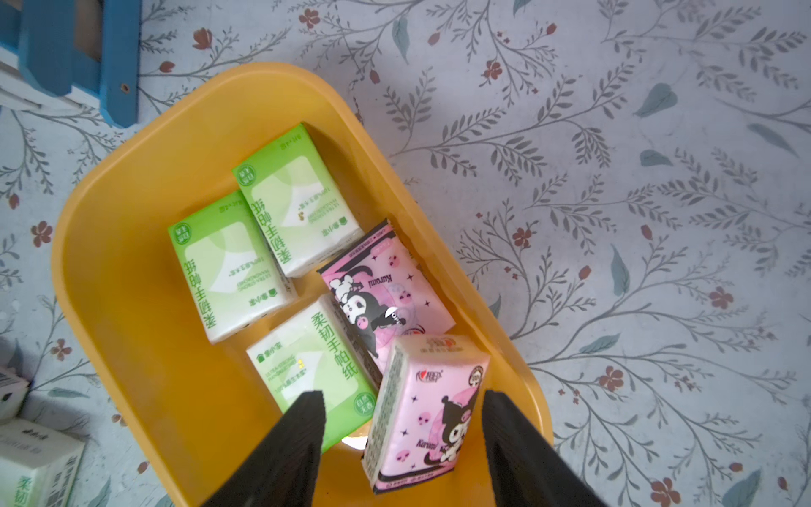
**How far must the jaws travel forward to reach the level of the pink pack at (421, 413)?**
1.0 in

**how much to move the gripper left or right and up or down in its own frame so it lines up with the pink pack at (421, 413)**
right by 0.3 in, down by 1.5 in

